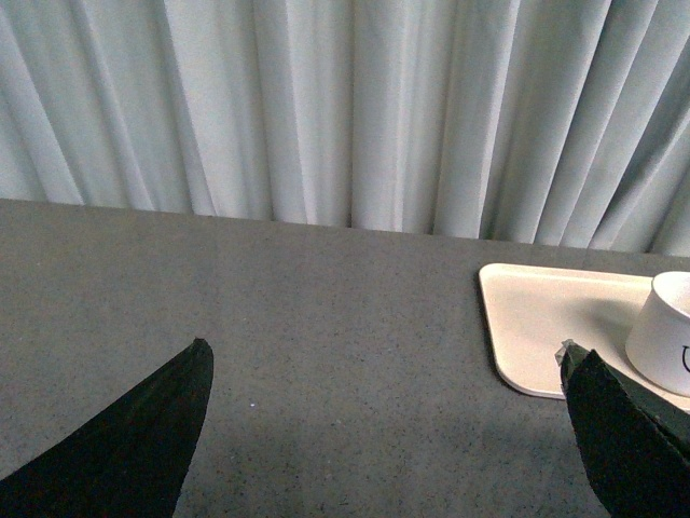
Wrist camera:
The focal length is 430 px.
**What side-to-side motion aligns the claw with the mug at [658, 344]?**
right 27.6 centimetres

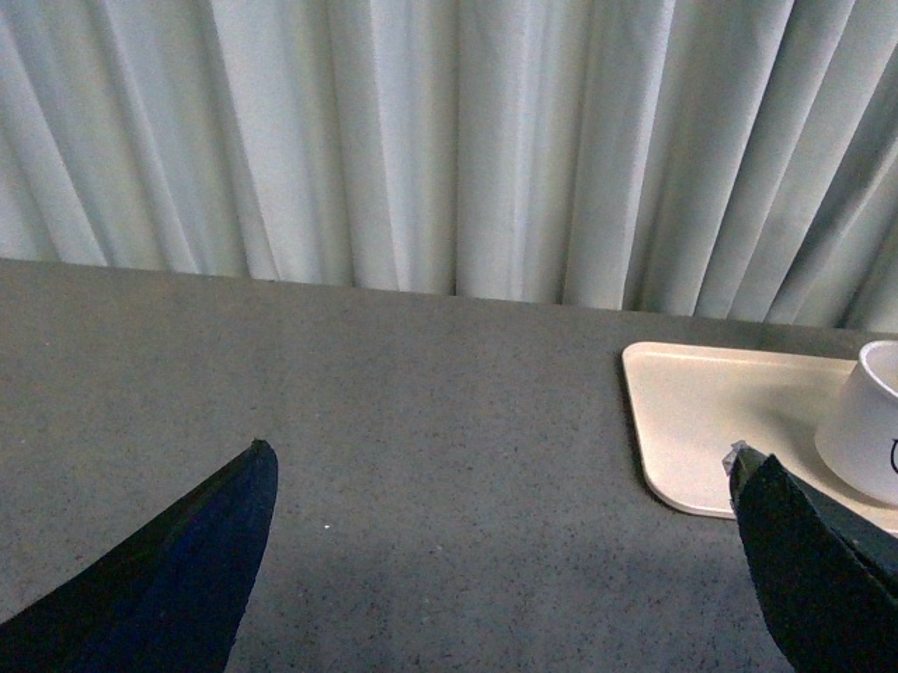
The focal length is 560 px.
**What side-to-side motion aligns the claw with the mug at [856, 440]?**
right 27.5 centimetres

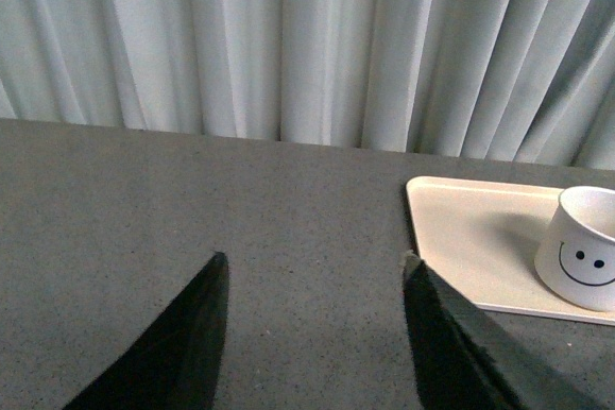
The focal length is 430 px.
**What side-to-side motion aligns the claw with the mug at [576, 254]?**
right 27.1 centimetres

